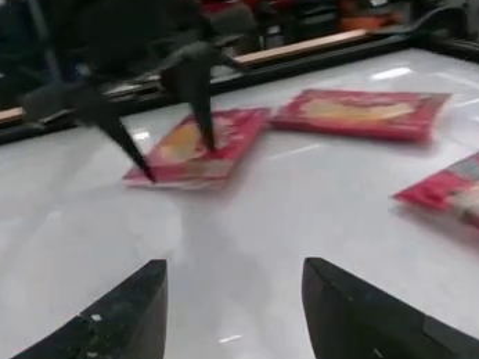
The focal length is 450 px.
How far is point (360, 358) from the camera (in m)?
0.077
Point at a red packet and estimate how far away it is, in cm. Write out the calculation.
Position in the image: (389, 115)
Opposite edges: (280, 112), (435, 117)
Span in pixels = √((435 − 280)² + (117 − 112)²) = 155 px
Actual span ≈ 15.1 cm
Depth = focal length × actual span / span in pixels = 450 × 15.1 / 155 = 43.8 cm
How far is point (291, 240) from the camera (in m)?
0.319
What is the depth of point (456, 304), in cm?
24.6
